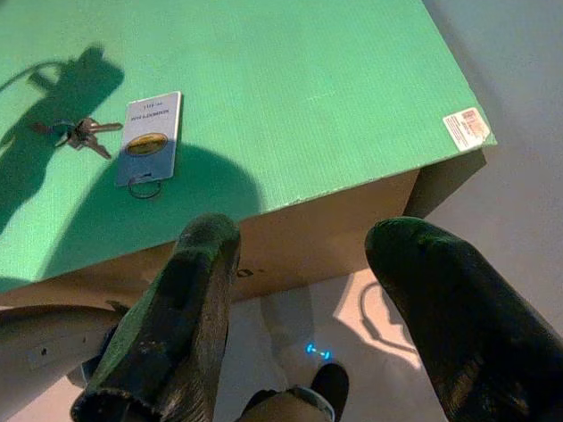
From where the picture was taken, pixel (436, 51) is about 25.6 centimetres away.
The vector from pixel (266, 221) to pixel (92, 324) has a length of 25.2 centimetres.
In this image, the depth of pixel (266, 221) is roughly 25.8 centimetres.
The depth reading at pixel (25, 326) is 30.5 centimetres.
